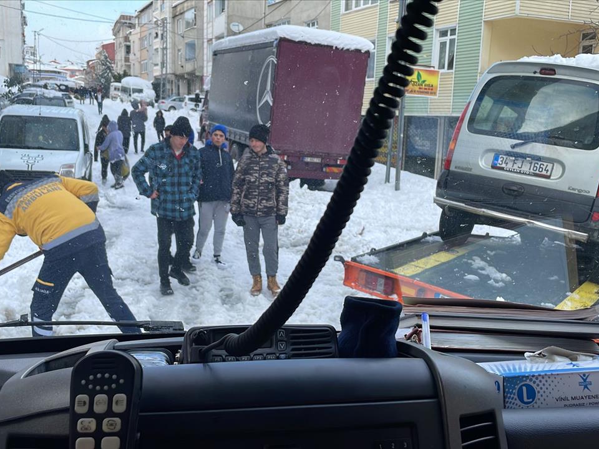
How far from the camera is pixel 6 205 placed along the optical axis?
11.9 feet

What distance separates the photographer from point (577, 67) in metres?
3.71

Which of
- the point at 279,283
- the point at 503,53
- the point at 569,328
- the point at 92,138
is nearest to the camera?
the point at 569,328

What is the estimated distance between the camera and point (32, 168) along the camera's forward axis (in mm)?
7993

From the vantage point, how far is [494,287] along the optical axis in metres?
4.03

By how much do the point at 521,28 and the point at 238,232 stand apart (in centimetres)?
396

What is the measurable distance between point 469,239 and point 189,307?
2.36m

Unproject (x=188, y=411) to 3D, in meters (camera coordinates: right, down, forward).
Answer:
(-0.17, 0.28, 0.94)

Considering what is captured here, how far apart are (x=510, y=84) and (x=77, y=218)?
2992 mm

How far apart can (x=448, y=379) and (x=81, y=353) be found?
2.35 feet

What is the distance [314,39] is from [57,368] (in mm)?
9774

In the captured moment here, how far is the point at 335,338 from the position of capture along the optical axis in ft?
3.88

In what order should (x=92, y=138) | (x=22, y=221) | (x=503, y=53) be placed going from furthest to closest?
1. (x=92, y=138)
2. (x=503, y=53)
3. (x=22, y=221)

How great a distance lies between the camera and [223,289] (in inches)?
224

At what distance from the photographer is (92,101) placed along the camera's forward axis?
13.7 meters

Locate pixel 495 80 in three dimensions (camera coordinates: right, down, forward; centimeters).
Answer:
(139, -102, 436)

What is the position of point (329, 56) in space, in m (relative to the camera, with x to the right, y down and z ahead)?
(0.51, -2.89, 10.61)

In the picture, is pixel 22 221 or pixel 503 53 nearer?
pixel 22 221

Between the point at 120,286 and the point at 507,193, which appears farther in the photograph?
the point at 120,286

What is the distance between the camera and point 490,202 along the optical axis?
171 inches

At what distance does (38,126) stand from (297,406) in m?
8.80

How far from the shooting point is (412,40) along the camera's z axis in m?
0.86

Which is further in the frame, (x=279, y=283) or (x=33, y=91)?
(x=33, y=91)
